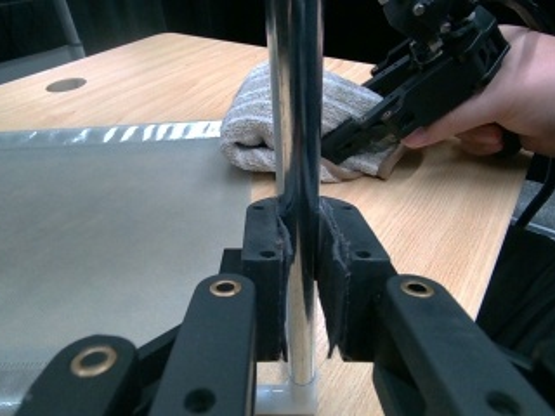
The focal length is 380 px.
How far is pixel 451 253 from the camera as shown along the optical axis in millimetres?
231

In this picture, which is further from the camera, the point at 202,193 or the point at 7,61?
the point at 7,61

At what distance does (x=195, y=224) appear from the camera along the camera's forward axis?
25.8 cm

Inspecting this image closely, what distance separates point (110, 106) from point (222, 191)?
224 millimetres

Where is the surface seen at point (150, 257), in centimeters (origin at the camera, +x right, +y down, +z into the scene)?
(-8.1, 3.1, 23.4)

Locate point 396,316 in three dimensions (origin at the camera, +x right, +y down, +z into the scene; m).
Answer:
(0.021, 0.019, 0.068)

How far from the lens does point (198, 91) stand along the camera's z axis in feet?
1.466

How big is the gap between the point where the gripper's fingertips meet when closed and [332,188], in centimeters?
17.8

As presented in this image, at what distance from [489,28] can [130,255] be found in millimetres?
258

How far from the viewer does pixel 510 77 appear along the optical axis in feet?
0.769

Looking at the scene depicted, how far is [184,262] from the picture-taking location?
0.230 m

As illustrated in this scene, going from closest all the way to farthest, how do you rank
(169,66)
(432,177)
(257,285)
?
(257,285) < (432,177) < (169,66)

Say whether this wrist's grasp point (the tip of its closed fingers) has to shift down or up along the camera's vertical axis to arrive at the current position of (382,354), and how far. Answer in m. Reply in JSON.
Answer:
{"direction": "down", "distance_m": 0.022}

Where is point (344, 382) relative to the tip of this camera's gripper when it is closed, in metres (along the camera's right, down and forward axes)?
(0.025, 0.071, 0.057)

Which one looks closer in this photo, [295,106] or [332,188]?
[295,106]

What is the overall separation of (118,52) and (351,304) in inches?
24.76

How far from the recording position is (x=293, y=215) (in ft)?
0.303

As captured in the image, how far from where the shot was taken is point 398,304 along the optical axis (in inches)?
2.69

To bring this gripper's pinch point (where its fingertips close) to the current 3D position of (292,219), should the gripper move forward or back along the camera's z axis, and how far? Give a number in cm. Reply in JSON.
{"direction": "back", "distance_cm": 2.1}

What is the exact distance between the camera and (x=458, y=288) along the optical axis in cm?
21.1

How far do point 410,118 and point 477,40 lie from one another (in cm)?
5.7

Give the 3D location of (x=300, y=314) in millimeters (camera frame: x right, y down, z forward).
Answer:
(6, 29, 103)

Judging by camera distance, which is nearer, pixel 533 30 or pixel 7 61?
pixel 533 30

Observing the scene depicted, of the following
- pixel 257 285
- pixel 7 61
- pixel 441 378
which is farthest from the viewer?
pixel 7 61

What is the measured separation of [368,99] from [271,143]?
0.256ft

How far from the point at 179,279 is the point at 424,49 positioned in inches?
8.40

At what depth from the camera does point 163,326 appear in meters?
0.194
